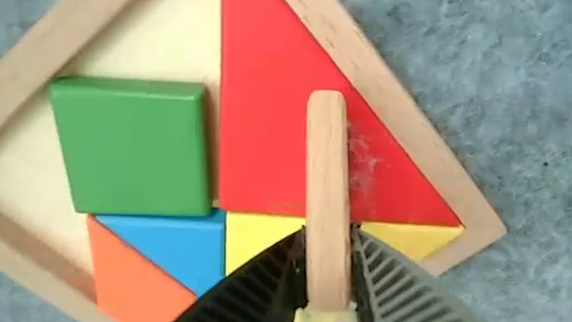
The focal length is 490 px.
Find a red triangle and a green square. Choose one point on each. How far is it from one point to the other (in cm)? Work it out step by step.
Red triangle: at (276, 64), depth ≈ 11.4 cm
Green square: at (133, 134), depth ≈ 11.9 cm
Offset across the image ≈ 3.9 cm
Depth offset = 11.9 - 11.4 = 0.5 cm
Straight-line distance = √(offset across the image² + depth offset²) = √(3.9² + 0.5²) = 3.9 cm
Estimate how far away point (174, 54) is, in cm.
11.8
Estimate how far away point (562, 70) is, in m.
0.129
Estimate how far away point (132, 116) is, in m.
0.117
